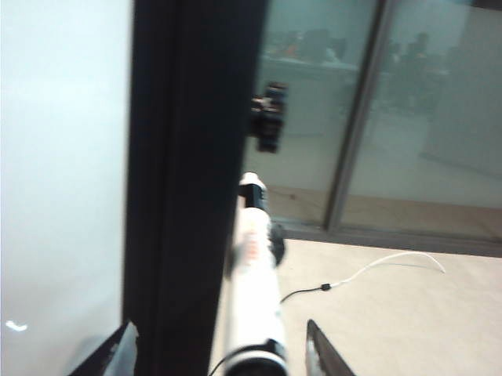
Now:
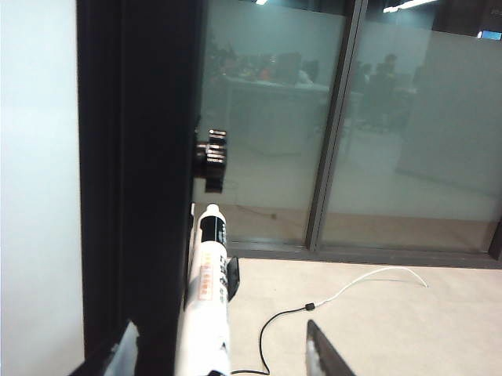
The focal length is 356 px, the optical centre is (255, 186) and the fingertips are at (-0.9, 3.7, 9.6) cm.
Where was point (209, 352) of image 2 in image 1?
[261, 320]
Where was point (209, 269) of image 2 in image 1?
[254, 235]
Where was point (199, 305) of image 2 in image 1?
[247, 270]
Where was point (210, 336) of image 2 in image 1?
[261, 303]
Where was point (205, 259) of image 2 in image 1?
[249, 226]
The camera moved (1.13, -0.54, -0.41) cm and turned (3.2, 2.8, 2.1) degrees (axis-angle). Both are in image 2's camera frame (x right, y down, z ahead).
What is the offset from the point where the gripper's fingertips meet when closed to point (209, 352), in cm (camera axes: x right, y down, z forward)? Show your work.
Same point in image 1: (261, 320)
Lens distortion: small
Corrected for the turn = (261, 320) rotated by (-3.2, -2.8, -2.1) degrees = (249, 343)
Disparity in x = 249 - 209 = 40 px
Pixels from centre = 249 - 255 = -6 px
Depth = (focal length · move right - pixels from centre · move ahead) / disparity = (356 · 1.13 - (-6) · (-0.41)) / 40 = (402.28 - 2.46) / 40 = 399.82 / 40 = 10.0 cm
Right of the camera = (x - centre x) · depth / focal length = (209 - 255) · 10.0 / 356 = -1.3 cm
Down from the camera = (y - centre y) · depth / focal length = (352 - 186) · 10.0 / 356 = 4.7 cm
Offset = (right, down, depth) - fingertips = (-1.3, 4.7, 10.0) - (-0.9, 3.7, 9.6) = (-0.4, 1.0, 0.4) cm
Between the fingers? maybe
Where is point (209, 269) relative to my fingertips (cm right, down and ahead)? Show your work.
Same point in image 1: (254, 235)
Lens distortion: small
Corrected for the turn = (254, 235) rotated by (-3.2, -2.8, -2.1) degrees = (239, 256)
Disparity in x = 239 - 209 = 30 px
Pixels from centre = 239 - 255 = -16 px
Depth = (focal length · move right - pixels from centre · move ahead) / disparity = (356 · 1.13 - (-16) · (-0.41)) / 30 = (402.28 - 6.56) / 30 = 395.72 / 30 = 13.2 cm
Right of the camera = (x - centre x) · depth / focal length = (209 - 255) · 13.2 / 356 = -1.7 cm
Down from the camera = (y - centre y) · depth / focal length = (269 - 186) · 13.2 / 356 = 3.1 cm
Offset = (right, down, depth) - fingertips = (-1.7, 3.1, 13.2) - (-0.9, 3.7, 9.6) = (-0.8, -0.6, 3.6) cm
Between the fingers? no
